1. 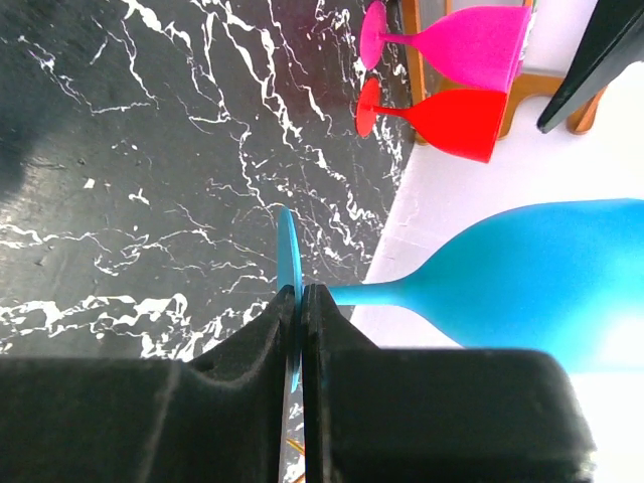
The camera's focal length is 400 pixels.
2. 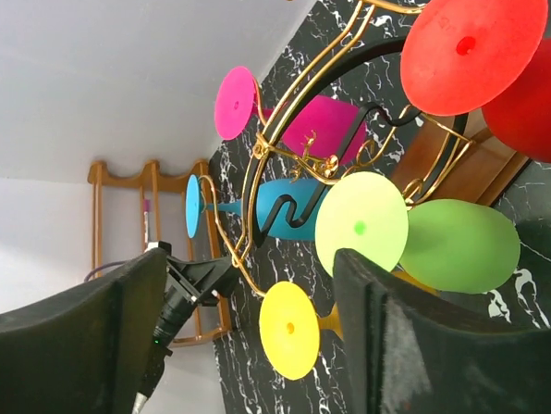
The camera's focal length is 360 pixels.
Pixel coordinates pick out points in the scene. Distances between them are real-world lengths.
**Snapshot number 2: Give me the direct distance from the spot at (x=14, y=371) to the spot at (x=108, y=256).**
1.00 m

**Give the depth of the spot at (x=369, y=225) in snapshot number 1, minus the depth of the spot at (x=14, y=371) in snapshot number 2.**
0.63 m

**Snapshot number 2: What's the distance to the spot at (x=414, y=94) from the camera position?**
0.21 m

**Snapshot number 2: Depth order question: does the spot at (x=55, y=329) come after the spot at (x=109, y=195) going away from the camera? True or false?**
False

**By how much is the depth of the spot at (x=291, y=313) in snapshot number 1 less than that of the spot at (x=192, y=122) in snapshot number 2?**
0.83 m

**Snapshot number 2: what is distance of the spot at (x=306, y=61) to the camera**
0.72 m

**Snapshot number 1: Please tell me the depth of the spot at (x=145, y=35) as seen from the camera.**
0.22 m

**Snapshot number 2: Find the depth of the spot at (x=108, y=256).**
0.97 m

